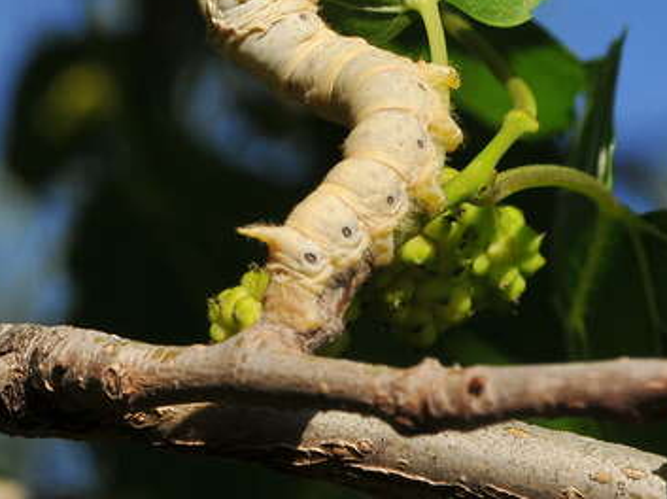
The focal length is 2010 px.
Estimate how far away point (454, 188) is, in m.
0.26
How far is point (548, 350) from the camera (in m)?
0.35
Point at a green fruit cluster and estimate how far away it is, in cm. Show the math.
Location: (456, 271)
Edge pixels: (375, 316), (531, 229)
Span in the image = √((531 − 375)² + (316 − 229)²) = 179 px
Physical span ≈ 2.4 cm
Depth = focal length × physical span / span in the image = 2010 × 2.4 / 179 = 26.9 cm
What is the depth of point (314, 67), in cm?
27.2
